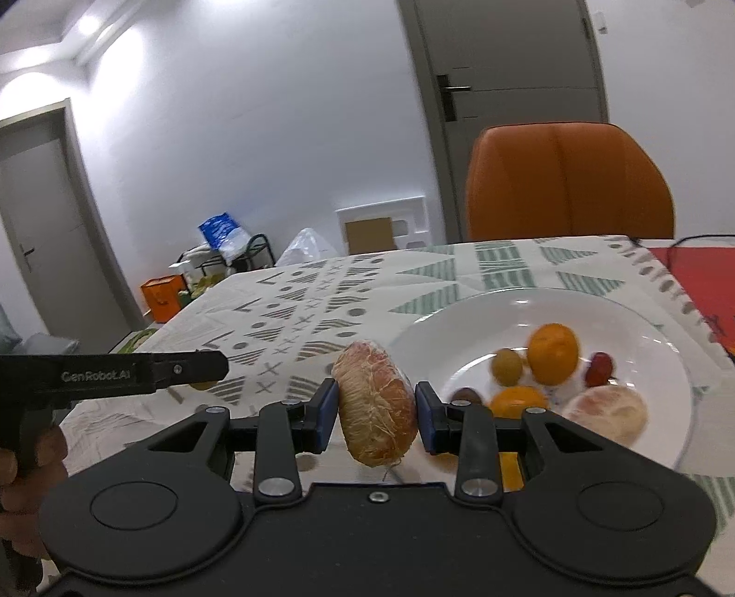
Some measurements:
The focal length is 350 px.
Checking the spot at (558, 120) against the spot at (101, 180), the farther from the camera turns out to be the spot at (101, 180).
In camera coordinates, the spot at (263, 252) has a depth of 2.0m.
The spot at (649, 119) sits 0.8m from the camera.
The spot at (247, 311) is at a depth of 0.4m.
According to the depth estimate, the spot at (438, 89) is 1.4m from the camera.
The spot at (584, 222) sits 0.6m from the camera.
